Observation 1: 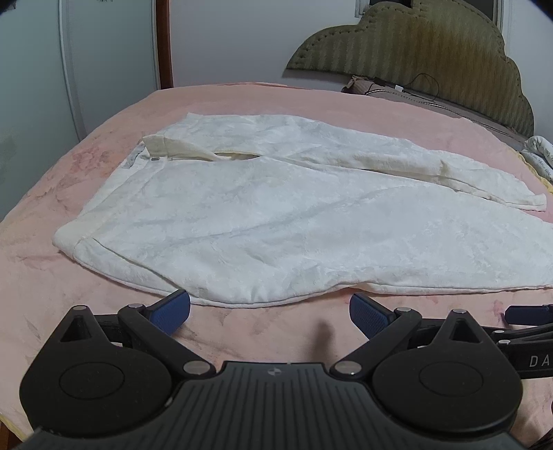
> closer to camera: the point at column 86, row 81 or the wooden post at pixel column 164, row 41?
The point at column 86, row 81 is closer to the camera.
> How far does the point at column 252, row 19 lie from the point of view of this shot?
Estimated at 101.6 cm.
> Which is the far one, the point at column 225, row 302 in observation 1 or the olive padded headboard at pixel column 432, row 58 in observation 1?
The olive padded headboard at pixel column 432, row 58 in observation 1, by depth.
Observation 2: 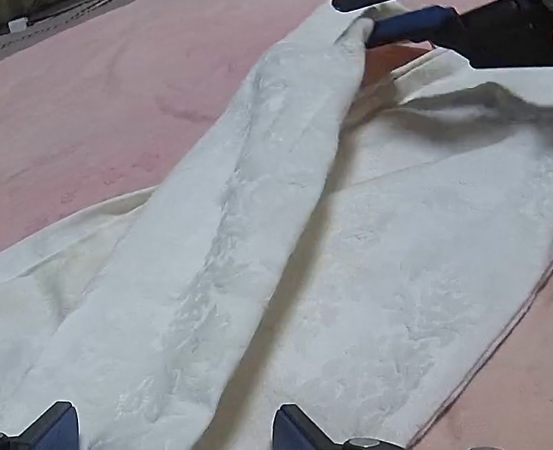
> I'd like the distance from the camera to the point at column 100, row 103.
Around 42.5 cm.
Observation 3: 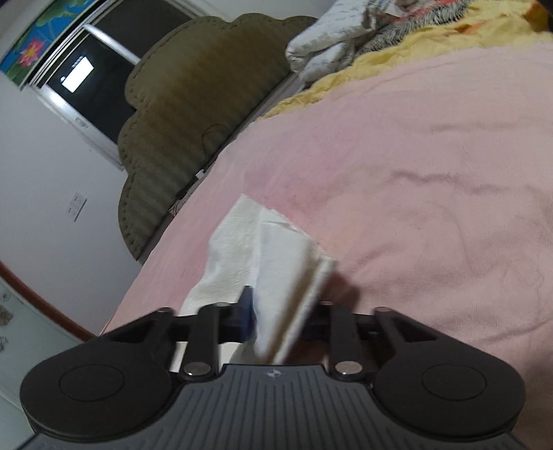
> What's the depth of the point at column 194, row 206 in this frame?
Its depth is about 58.2 cm.
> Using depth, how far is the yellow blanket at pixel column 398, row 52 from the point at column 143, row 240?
Approximately 145.3 cm.
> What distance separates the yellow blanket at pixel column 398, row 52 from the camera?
It's 28.6 cm away.
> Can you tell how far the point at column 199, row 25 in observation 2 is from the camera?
That's 57.0 cm.
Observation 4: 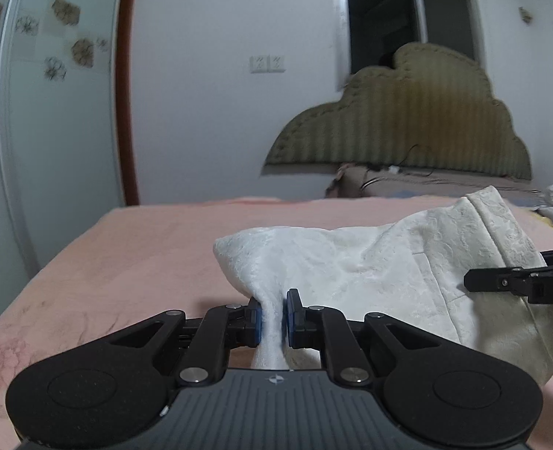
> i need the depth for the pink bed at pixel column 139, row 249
About 40.1 cm.
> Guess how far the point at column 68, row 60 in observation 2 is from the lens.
The point at column 68, row 60 in observation 2 sits about 58.9 cm away.
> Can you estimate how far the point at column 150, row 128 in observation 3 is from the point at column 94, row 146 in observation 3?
38.2 cm
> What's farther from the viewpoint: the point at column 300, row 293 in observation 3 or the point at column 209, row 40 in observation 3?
I'd go with the point at column 209, row 40 in observation 3.
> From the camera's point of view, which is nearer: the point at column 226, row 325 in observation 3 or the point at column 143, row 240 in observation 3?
That's the point at column 226, row 325 in observation 3.
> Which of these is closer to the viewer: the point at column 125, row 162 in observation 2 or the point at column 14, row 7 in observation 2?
The point at column 125, row 162 in observation 2 is closer to the camera.
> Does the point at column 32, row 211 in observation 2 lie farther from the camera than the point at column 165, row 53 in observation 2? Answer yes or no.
no
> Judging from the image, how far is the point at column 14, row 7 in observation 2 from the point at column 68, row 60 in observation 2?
Just about 84.4 cm.
